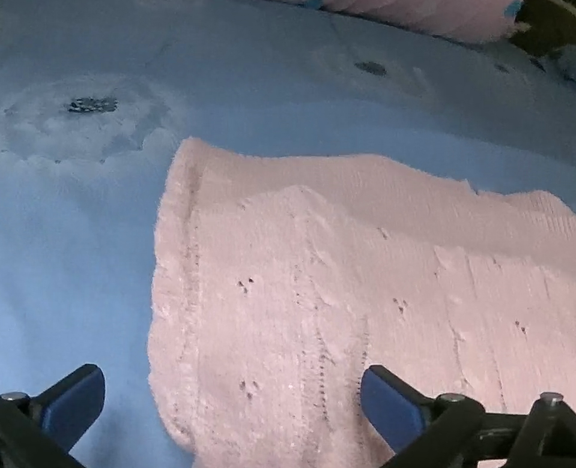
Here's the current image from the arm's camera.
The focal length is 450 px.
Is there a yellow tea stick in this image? nope
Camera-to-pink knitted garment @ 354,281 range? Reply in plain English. Close to 20.5 centimeters.
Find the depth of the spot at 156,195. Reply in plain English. About 27.6 centimeters.
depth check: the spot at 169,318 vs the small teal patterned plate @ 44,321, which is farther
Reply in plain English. I don't see any small teal patterned plate in this image.
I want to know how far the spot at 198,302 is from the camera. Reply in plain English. 18.5 centimeters or so.
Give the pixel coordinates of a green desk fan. This image doesn't seem to have a green desk fan in it.
